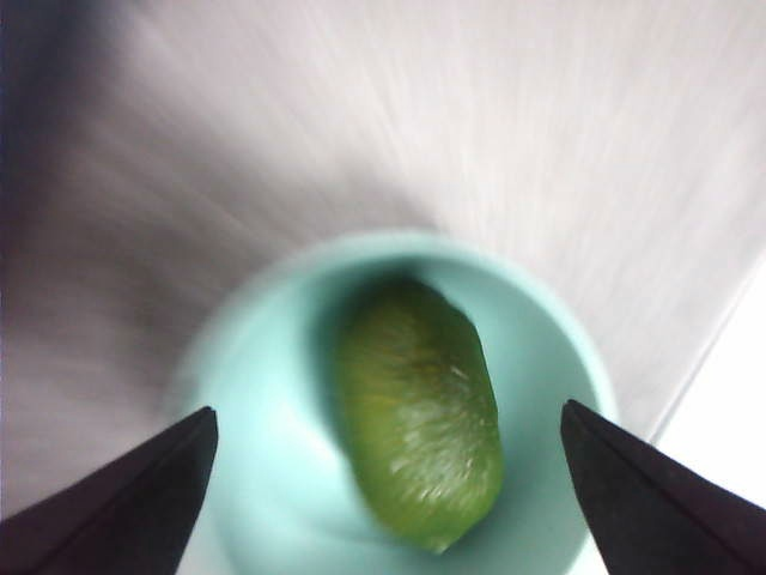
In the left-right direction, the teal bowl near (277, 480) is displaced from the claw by 1.6 in left.
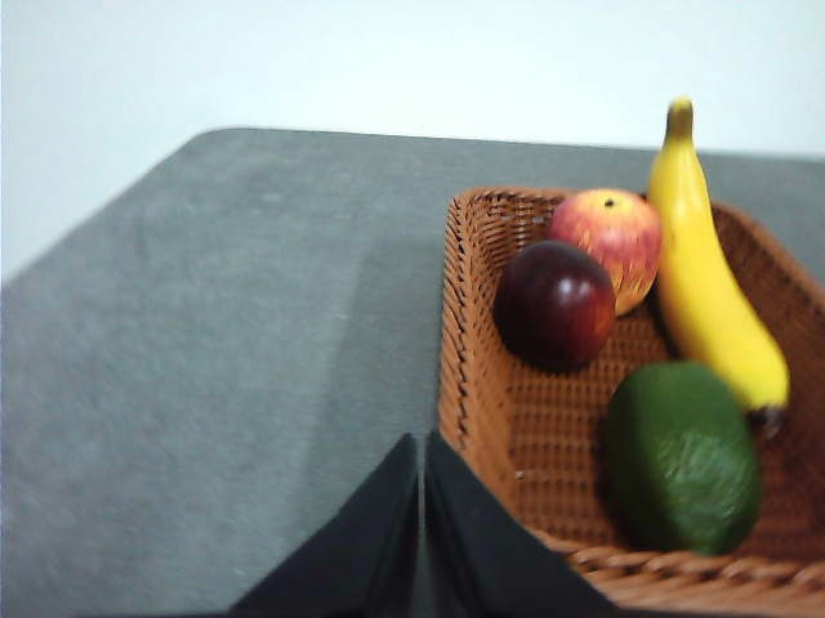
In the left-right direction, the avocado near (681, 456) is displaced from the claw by 3.6 in right.
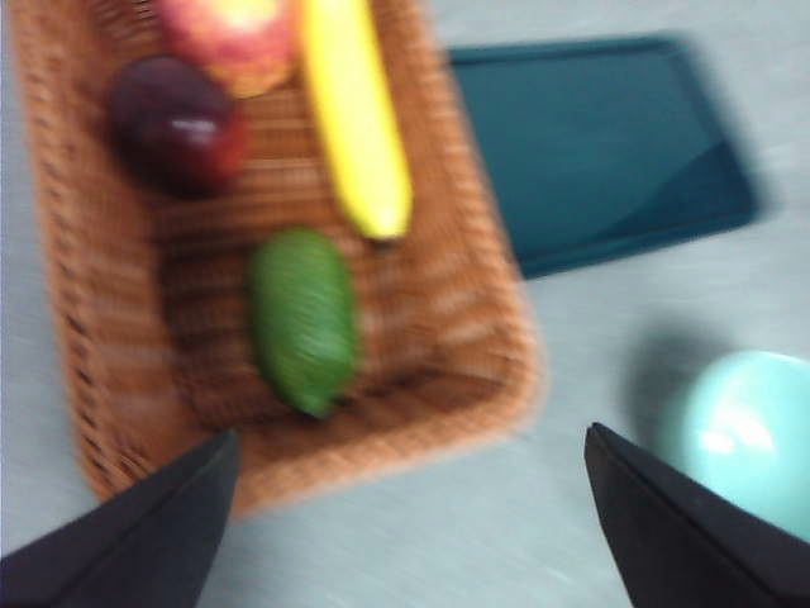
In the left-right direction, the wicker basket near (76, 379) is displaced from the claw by 5.1 in left.
